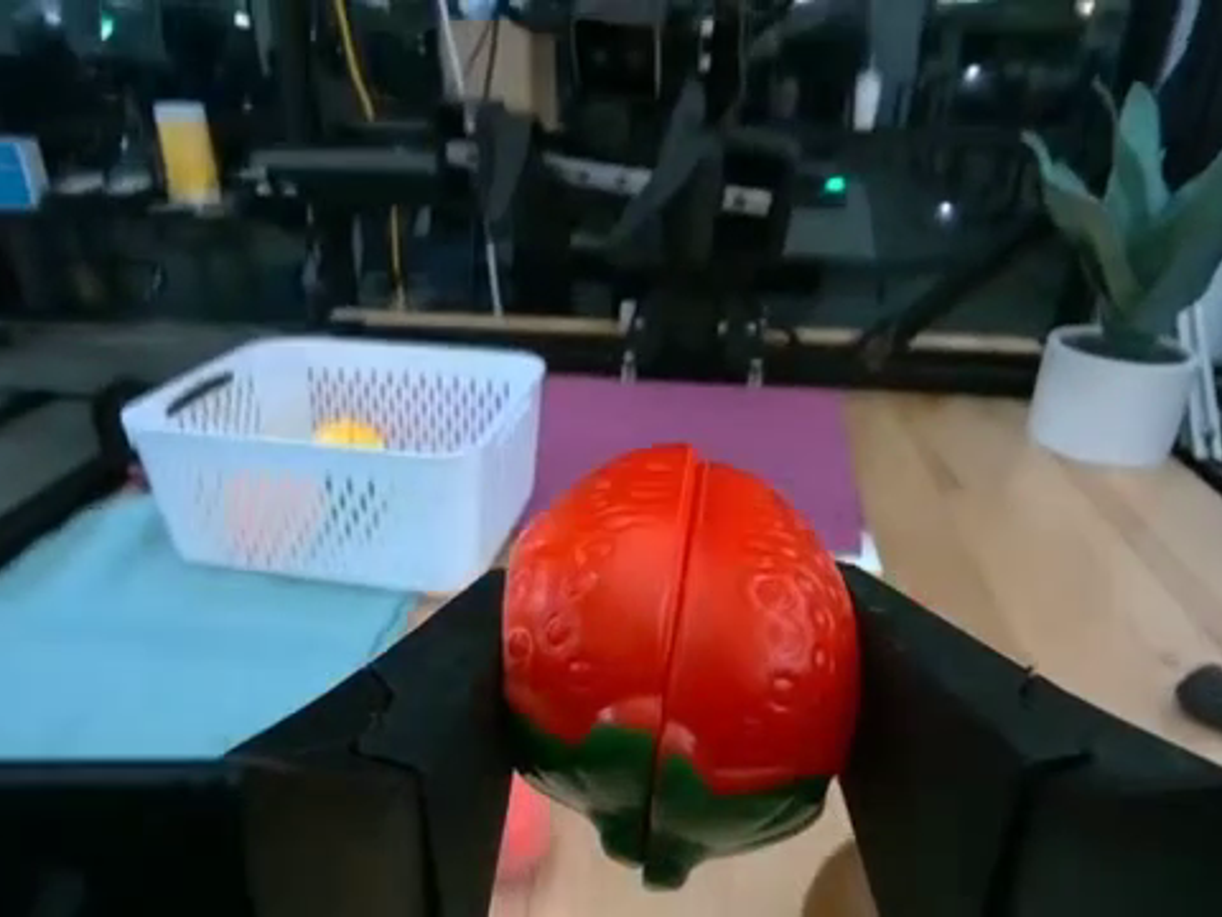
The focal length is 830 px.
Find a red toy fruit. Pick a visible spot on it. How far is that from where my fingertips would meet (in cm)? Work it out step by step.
Where the fingertips would meet: pixel (674, 611), depth ≈ 11.0 cm
Red toy fruit: pixel (683, 635), depth ≈ 7.9 cm
Forward = object depth − fingertip depth = 7.9 − 11.0 = -3.1 cm
Right of the fingertips ≈ -0.2 cm
Down from the fingertips ≈ -0.3 cm
Straight-line distance = √(forward² + right² + down²) = √((-3.1)² + (-0.2)² + (-0.3)²) = 3.1 cm
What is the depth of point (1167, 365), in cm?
53.7
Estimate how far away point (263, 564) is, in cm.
41.6
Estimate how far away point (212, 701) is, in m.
0.341
